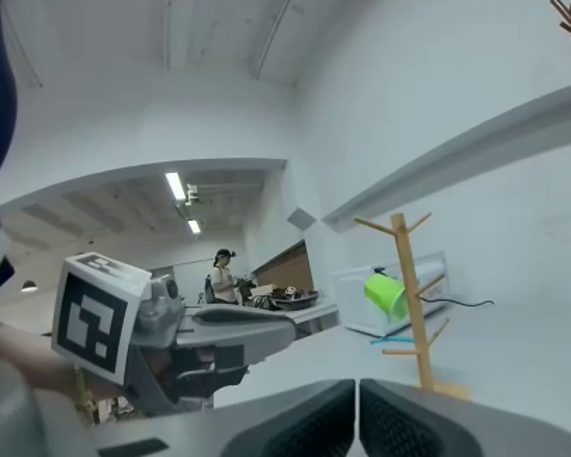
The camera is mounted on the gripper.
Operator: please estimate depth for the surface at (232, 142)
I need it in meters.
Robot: Looks like 1.976 m.
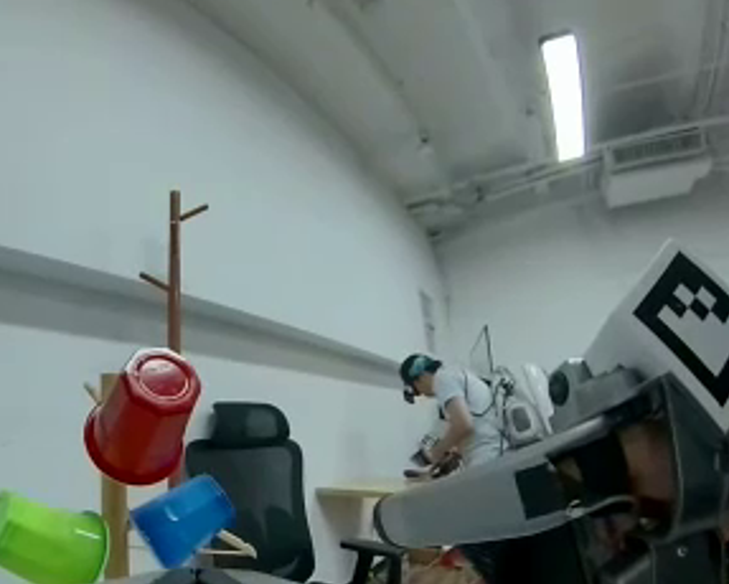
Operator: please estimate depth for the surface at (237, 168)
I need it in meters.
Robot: Looks like 1.634 m.
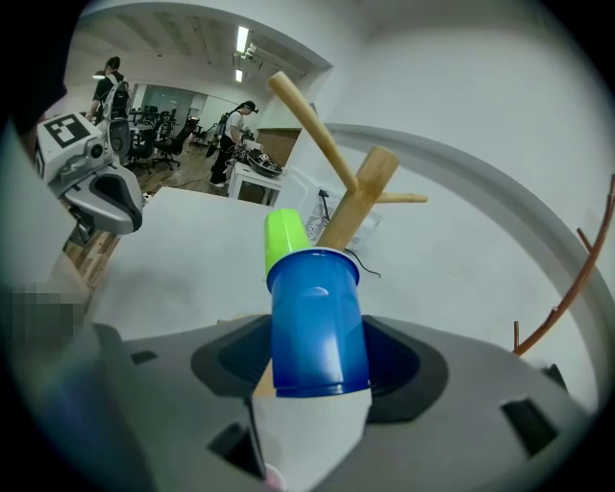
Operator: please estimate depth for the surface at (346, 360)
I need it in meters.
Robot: Looks like 0.075 m.
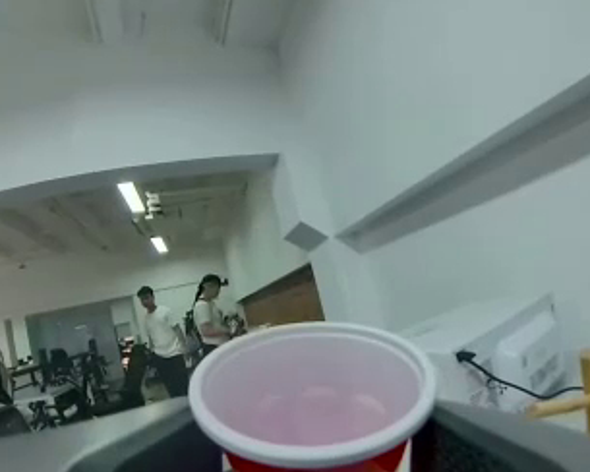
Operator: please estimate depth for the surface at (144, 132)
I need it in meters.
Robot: Looks like 1.640 m.
